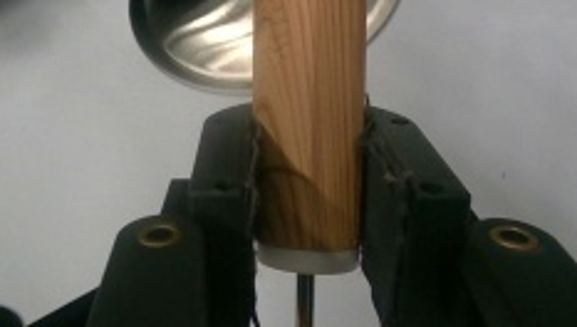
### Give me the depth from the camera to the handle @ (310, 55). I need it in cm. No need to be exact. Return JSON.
{"value_cm": 9}

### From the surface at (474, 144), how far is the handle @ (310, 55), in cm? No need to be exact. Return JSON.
{"value_cm": 15}

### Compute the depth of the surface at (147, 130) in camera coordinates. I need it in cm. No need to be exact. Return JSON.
{"value_cm": 25}

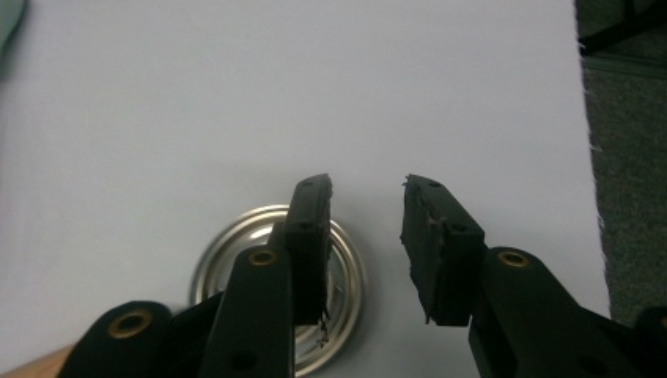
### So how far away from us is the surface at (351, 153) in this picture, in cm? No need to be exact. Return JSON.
{"value_cm": 20}

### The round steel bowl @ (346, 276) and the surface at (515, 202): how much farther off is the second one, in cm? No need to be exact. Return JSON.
{"value_cm": 3}

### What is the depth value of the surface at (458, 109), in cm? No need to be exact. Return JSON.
{"value_cm": 21}

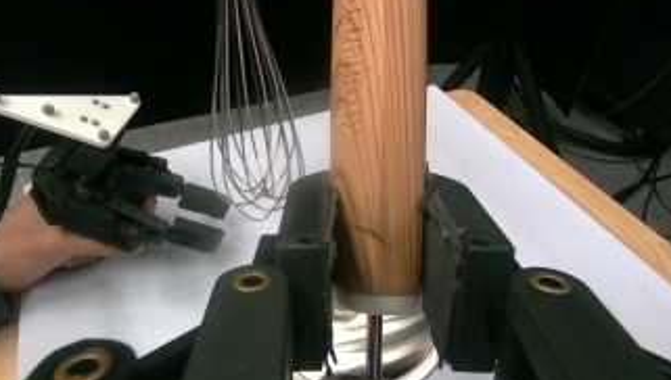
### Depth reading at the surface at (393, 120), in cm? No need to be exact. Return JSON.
{"value_cm": 9}

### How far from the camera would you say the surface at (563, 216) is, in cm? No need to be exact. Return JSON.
{"value_cm": 44}

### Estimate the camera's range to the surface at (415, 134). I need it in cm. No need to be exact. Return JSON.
{"value_cm": 10}

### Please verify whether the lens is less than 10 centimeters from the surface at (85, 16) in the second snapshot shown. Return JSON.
{"value": false}

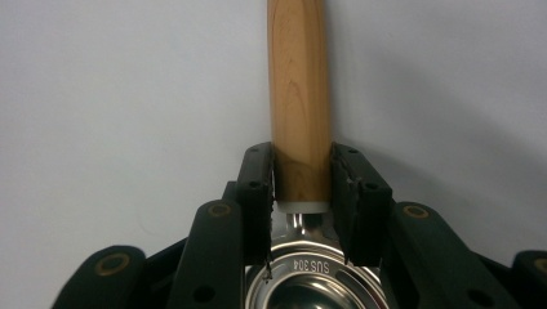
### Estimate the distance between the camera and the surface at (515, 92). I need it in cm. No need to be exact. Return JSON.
{"value_cm": 10}

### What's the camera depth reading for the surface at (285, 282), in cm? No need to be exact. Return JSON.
{"value_cm": 9}

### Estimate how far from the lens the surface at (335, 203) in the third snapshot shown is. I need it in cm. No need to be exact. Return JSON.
{"value_cm": 9}

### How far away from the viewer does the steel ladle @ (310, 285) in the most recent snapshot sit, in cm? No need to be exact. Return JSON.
{"value_cm": 9}

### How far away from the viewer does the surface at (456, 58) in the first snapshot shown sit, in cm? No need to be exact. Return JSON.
{"value_cm": 24}

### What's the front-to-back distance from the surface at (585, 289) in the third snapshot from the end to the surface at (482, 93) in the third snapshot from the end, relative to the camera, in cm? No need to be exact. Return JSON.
{"value_cm": 6}

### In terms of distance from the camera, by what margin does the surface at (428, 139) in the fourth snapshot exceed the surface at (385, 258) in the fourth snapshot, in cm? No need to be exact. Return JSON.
{"value_cm": 3}

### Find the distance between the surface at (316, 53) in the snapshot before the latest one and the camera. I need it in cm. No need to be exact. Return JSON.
{"value_cm": 144}

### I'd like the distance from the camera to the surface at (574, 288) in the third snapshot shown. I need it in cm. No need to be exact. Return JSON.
{"value_cm": 7}

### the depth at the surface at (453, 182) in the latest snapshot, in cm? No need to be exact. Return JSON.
{"value_cm": 10}

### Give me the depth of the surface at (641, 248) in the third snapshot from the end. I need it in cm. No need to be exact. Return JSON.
{"value_cm": 78}

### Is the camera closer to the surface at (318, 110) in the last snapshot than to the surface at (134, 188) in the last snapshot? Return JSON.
{"value": true}

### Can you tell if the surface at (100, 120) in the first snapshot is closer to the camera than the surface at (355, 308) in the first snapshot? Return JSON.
{"value": false}

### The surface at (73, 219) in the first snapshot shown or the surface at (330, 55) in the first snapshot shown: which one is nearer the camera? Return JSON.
{"value": "surface at (330, 55) in the first snapshot shown"}

